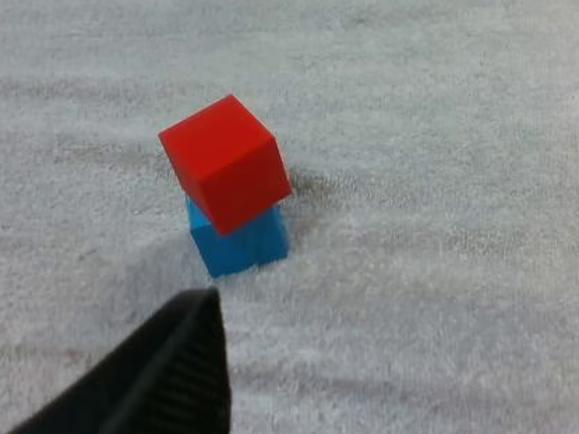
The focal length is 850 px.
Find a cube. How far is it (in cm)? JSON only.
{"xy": [222, 154], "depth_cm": 36.8}
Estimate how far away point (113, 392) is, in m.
0.09
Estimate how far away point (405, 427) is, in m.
0.35
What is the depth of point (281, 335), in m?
0.39
